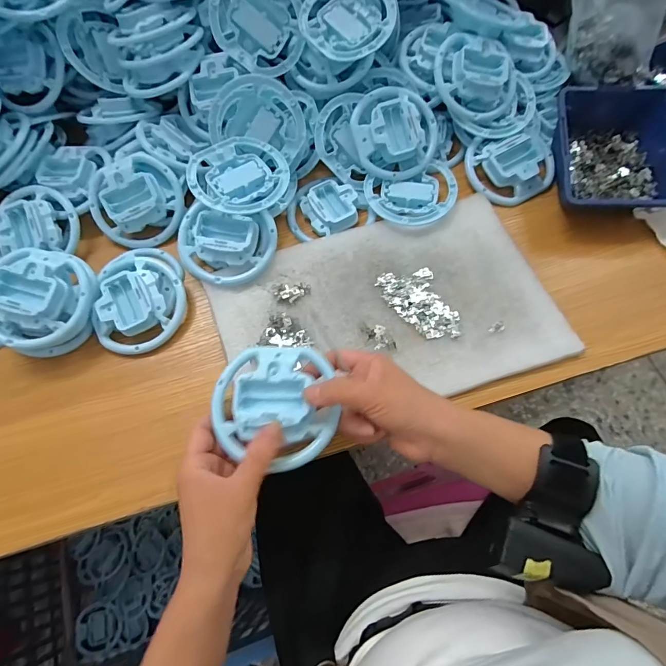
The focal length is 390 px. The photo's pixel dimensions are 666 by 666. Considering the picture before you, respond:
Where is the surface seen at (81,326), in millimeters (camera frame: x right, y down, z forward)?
(-259, -7, 405)

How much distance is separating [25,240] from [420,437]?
0.472 m

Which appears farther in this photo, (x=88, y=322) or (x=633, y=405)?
(x=633, y=405)

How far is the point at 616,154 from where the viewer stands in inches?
17.94

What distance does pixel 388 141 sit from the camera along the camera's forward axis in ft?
1.456

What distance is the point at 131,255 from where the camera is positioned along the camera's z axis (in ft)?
1.474

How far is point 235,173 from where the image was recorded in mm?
427

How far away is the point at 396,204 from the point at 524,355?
0.725 feet

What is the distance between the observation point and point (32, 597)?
85.8cm

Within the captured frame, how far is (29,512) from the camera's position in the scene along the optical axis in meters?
0.364

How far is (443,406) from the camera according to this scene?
28.3 centimetres

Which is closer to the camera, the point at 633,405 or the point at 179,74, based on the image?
the point at 179,74

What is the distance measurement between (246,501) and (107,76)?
51.2 cm

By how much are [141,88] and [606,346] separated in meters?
0.587

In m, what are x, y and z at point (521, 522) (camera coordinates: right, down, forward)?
(0.122, 0.123, 0.255)

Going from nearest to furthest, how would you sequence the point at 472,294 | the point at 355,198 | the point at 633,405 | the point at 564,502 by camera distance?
1. the point at 564,502
2. the point at 472,294
3. the point at 355,198
4. the point at 633,405

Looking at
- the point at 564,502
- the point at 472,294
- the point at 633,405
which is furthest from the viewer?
the point at 633,405

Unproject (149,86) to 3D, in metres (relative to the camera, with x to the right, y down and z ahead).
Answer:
(-0.216, -0.290, 0.463)

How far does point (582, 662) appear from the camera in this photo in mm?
189

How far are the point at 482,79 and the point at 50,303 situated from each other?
0.511 m

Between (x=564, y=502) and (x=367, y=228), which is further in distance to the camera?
(x=367, y=228)

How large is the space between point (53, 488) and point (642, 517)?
473 millimetres

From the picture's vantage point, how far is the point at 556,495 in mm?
257
